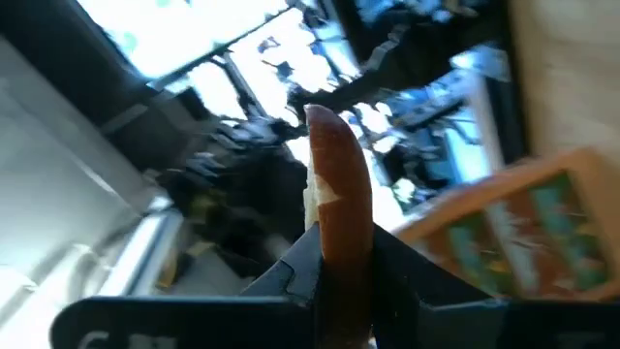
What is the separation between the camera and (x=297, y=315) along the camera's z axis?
0.139 ft

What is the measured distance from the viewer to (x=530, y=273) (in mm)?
409

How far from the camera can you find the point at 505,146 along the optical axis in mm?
551

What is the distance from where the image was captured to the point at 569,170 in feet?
1.27

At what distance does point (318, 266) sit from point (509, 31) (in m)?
0.47

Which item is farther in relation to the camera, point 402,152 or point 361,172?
point 402,152

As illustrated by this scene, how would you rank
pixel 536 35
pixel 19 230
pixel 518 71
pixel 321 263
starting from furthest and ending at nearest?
pixel 19 230 → pixel 518 71 → pixel 536 35 → pixel 321 263

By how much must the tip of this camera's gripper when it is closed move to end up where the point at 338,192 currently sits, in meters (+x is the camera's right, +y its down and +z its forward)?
(-0.004, -0.015, -0.031)

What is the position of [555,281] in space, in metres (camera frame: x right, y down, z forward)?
(0.318, 0.136, 0.407)

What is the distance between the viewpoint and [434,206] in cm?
41.7

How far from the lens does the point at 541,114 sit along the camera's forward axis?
443mm

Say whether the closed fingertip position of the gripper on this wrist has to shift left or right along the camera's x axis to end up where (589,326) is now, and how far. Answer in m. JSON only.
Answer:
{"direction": "right", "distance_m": 0.021}

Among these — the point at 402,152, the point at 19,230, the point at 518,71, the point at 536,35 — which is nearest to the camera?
the point at 536,35

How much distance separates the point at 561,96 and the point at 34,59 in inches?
127.54

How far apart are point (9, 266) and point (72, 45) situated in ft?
5.38

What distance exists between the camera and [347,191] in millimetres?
79

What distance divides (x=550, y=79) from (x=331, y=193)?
44.6cm

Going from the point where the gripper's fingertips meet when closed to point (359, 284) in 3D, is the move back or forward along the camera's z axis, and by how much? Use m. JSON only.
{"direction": "back", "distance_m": 0.029}

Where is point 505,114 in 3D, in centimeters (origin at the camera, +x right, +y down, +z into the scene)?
(30.6, -10.0, 49.6)

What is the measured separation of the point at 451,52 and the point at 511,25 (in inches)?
3.04

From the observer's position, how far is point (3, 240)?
6.913ft

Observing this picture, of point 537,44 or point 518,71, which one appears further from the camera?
point 518,71

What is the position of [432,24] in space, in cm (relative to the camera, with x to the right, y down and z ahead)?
(15.9, -20.3, 41.3)

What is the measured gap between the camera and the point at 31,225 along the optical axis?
7.333 ft

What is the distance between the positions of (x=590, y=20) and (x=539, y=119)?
17.9 centimetres

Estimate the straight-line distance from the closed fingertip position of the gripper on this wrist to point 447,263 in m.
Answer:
0.36

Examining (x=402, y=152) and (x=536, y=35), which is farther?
(x=402, y=152)
